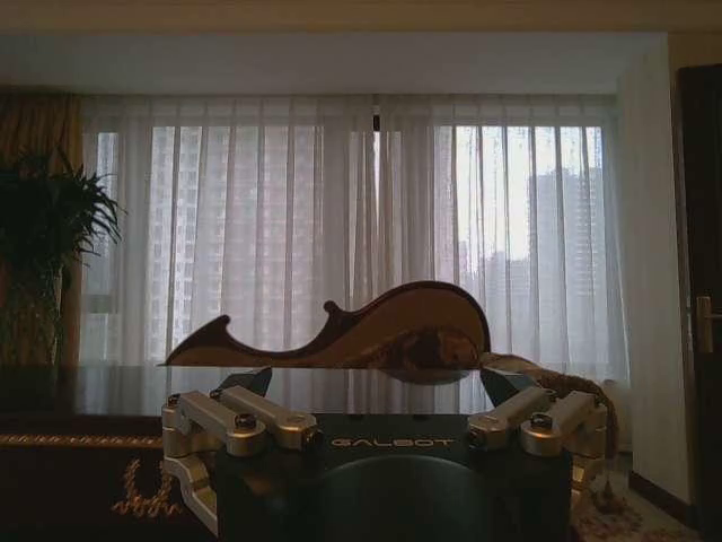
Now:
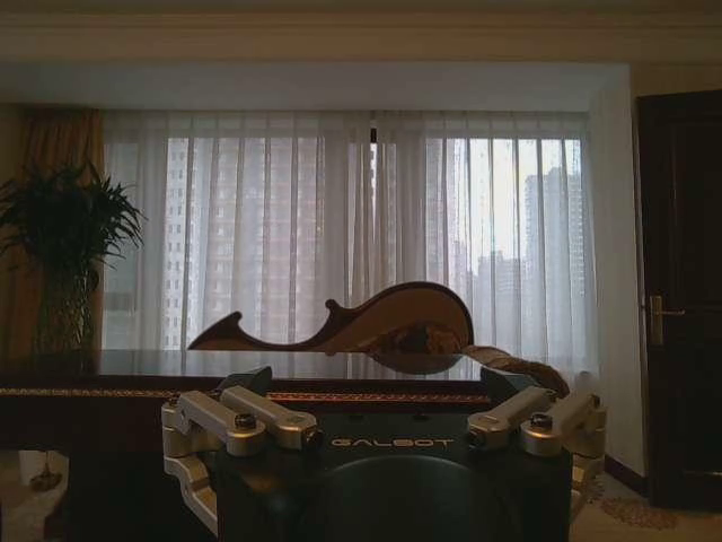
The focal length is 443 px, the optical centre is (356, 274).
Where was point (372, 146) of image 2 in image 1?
[375, 134]
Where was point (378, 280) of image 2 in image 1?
[382, 280]
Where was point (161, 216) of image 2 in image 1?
[145, 211]
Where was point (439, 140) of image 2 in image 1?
[448, 128]
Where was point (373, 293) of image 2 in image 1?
[378, 294]
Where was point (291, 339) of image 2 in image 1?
[288, 344]
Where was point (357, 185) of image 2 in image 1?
[358, 178]
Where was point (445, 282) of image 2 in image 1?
[456, 282]
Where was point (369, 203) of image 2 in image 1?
[372, 198]
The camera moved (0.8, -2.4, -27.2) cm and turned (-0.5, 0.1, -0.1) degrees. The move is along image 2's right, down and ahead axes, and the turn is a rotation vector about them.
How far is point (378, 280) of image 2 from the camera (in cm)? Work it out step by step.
Same point in image 1: (382, 280)
Lens distortion: small
Without the rotation = (382, 280) rotated by (0.5, -0.1, 0.1) degrees = (381, 276)
Parallax in y = 276 - 280 = -4 px, too small to triangulate
Estimated depth ≈ 314.0 cm
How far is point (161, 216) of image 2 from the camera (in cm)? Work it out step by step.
Same point in image 1: (145, 211)
Lens distortion: small
Without the rotation = (145, 211) rotated by (0.5, -0.1, 0.1) degrees = (144, 207)
Parallax in x = 144 - 161 = -17 px
Pixels from centre = 144 - 356 = -212 px
Depth = (focal length · move right - pixels from centre · move ahead) / parallax = (443 · 0.8 - (-212) · (-27.2)) / (-17) = (354.4 - 5766.4) / (-17) = -5412 / (-17) = 318.4 cm
